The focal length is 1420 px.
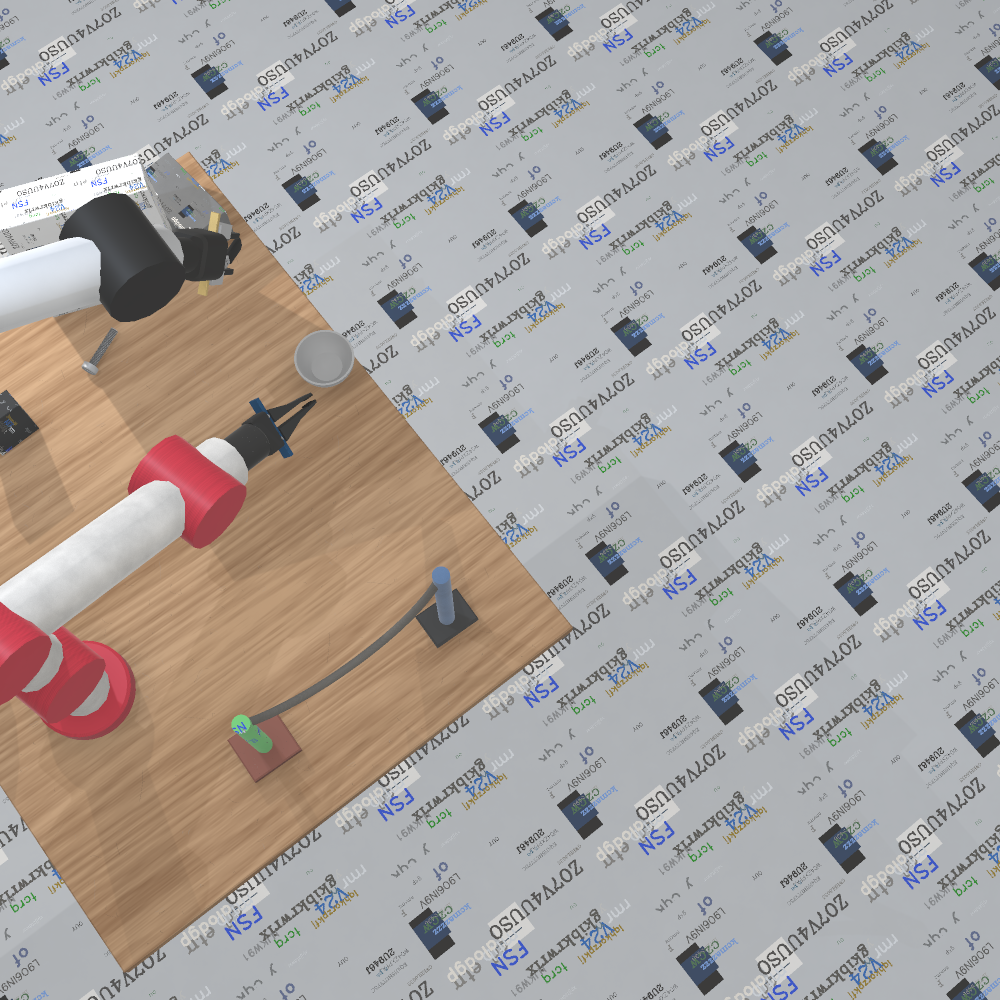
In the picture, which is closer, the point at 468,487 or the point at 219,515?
the point at 219,515

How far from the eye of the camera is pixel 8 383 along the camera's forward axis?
2020mm

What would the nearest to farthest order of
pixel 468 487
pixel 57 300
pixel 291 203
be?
pixel 57 300 < pixel 468 487 < pixel 291 203

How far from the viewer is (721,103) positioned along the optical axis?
10.599 ft

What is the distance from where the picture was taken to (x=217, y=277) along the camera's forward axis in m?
1.734

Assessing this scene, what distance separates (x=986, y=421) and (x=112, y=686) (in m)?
1.959

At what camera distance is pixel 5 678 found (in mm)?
1493

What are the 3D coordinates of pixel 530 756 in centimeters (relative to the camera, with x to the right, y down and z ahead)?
(6.0, 50.3, 278.6)

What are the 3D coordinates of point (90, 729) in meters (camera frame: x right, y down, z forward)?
(-0.530, 0.297, 1.838)

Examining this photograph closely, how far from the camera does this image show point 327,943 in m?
2.679

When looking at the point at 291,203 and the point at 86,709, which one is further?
the point at 291,203

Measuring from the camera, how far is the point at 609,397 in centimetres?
301.4

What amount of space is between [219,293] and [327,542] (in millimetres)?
412

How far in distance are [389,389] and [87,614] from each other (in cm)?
120.8

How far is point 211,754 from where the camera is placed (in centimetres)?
186.4

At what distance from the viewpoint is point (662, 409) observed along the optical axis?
300.6cm

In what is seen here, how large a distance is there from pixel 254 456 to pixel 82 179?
425mm
